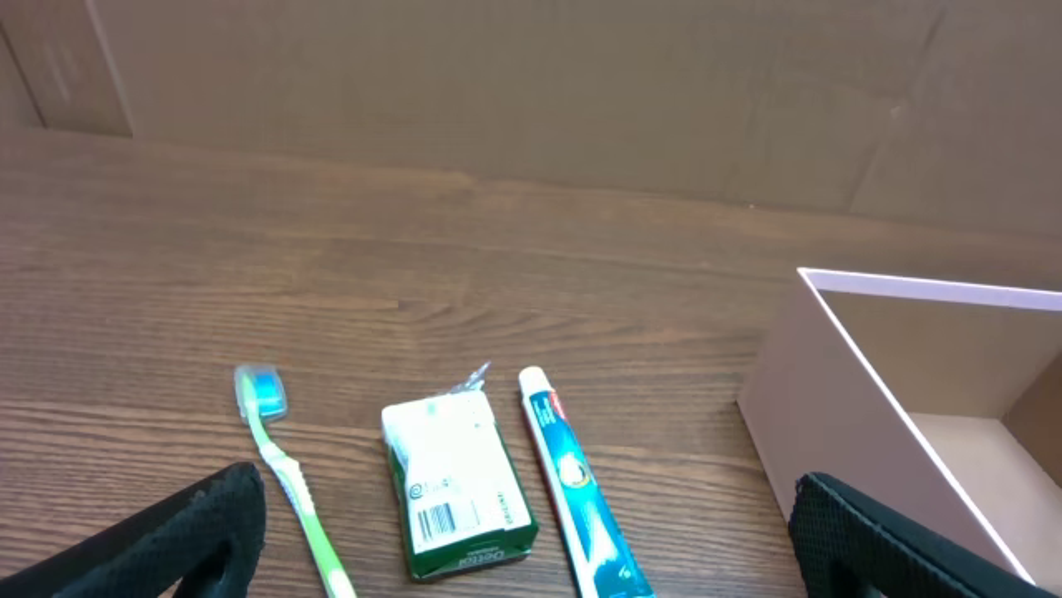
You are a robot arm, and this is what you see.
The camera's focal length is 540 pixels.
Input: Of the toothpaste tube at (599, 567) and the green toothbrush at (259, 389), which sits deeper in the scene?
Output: The green toothbrush.
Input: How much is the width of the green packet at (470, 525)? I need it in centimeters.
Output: 5.3 centimeters.
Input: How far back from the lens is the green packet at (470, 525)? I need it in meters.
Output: 0.230 meters.
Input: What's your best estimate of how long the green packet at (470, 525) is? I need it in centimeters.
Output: 8.7 centimeters.
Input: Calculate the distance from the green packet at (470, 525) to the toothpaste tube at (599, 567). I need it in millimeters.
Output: 61 millimeters.
